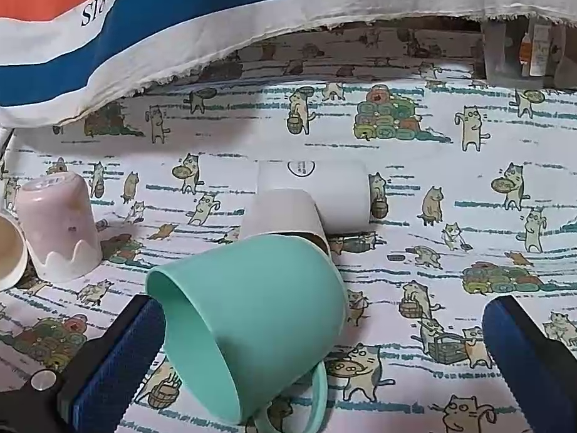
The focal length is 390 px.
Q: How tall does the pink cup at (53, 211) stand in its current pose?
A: 3.6 inches
